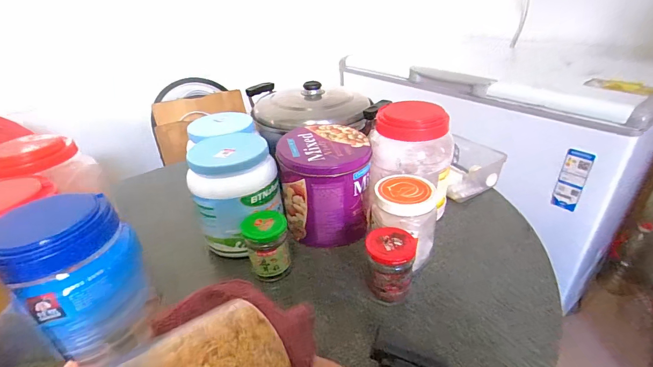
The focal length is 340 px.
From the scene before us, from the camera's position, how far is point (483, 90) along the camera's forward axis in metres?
1.07

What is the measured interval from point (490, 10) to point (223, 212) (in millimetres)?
1543

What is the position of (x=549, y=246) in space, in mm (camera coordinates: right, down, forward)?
(776, 218, 1195)

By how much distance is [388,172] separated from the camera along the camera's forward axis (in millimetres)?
575

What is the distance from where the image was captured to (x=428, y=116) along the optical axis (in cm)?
54.8

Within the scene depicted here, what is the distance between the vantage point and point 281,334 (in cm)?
26.0

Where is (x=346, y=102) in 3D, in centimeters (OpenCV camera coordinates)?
(4.1, -16.6, 70.6)

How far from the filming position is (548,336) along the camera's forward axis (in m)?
0.42

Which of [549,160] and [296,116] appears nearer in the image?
[296,116]

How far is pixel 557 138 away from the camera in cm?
94.6

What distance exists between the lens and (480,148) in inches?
27.41

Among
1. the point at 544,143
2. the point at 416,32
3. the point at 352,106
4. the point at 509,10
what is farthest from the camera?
the point at 416,32

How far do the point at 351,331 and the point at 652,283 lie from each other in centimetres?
148.4

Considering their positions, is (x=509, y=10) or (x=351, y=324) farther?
(x=509, y=10)

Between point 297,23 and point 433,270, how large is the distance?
147.1 centimetres

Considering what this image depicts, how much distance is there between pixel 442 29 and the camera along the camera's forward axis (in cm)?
170.6

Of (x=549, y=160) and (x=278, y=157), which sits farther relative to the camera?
(x=549, y=160)

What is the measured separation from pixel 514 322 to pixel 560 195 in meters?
0.75

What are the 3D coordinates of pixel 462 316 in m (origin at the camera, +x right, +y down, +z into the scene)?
(0.176, 0.173, 0.446)

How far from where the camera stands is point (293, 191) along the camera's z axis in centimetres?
53.7

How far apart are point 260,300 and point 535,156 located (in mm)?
1049

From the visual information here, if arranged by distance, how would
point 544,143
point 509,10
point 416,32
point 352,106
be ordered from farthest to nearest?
point 416,32 > point 509,10 > point 544,143 > point 352,106

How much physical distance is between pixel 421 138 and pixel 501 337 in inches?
11.47
